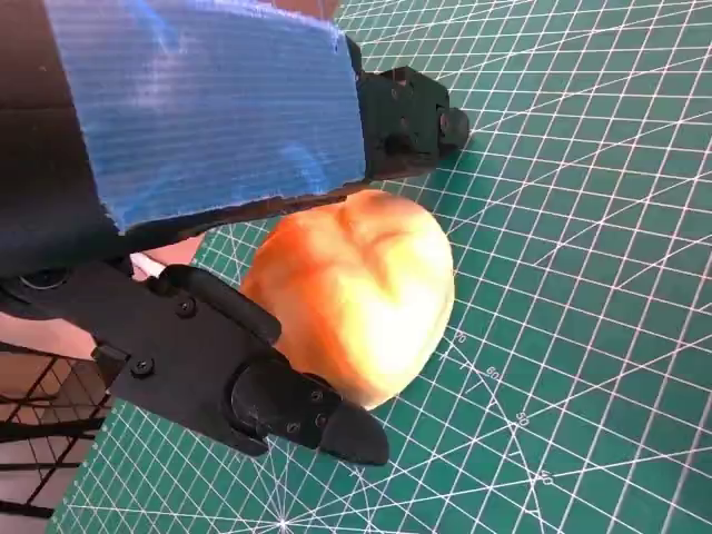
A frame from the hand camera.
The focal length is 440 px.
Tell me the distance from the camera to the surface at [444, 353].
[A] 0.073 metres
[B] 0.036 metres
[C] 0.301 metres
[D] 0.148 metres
[D] 0.148 metres

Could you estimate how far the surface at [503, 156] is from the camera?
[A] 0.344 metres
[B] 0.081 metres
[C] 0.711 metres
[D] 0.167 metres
[D] 0.167 metres

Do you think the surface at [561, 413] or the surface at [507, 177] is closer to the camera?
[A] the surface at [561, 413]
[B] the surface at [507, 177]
[A] the surface at [561, 413]

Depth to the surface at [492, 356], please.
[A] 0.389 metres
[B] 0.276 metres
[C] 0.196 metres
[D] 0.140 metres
[D] 0.140 metres

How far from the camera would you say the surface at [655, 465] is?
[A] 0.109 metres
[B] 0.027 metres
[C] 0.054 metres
[A] 0.109 metres

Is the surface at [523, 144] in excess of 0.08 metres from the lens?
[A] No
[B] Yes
[B] Yes

